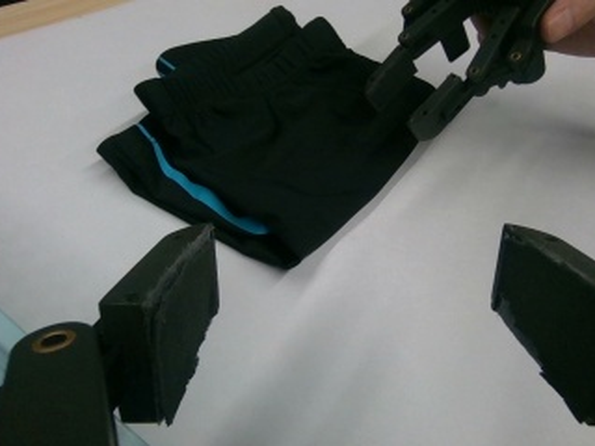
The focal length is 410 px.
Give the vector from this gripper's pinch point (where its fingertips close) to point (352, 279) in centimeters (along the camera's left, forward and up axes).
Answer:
(-1.5, 12.0, -2.5)

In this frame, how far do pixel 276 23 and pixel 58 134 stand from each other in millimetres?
189

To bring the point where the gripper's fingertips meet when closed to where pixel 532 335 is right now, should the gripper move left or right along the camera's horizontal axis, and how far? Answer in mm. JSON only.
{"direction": "right", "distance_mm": 34}

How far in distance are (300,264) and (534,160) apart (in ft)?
0.747

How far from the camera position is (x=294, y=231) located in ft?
0.728

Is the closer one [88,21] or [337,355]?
[337,355]

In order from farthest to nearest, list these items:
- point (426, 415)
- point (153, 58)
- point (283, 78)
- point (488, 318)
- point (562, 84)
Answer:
point (562, 84) > point (153, 58) > point (283, 78) > point (488, 318) > point (426, 415)

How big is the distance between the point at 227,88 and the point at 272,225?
130 millimetres

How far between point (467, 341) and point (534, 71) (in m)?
0.160

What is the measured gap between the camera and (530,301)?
82mm

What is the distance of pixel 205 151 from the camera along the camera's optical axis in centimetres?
26.6

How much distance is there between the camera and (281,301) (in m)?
0.219

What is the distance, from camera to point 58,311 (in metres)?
0.204

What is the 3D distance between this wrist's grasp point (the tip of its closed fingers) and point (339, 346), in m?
0.108

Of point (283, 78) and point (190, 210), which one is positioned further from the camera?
point (283, 78)

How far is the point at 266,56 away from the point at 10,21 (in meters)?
0.258

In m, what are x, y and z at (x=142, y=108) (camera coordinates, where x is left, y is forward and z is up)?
(0.116, 0.311, 0.086)

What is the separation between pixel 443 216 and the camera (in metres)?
0.272

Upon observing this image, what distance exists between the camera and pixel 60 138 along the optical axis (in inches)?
11.10

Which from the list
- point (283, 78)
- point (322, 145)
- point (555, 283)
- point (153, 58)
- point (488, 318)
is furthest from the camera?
point (153, 58)

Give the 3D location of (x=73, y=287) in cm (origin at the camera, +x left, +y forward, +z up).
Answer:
(11.5, 21.3, -3.3)

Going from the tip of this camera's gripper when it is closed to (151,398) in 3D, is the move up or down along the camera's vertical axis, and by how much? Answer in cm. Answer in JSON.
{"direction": "down", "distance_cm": 2.3}

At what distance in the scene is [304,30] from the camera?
33.4 cm

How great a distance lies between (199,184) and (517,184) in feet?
0.774

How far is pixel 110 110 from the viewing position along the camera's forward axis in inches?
12.03

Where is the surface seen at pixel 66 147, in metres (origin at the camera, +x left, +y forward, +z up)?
(0.153, 0.277, 0.050)
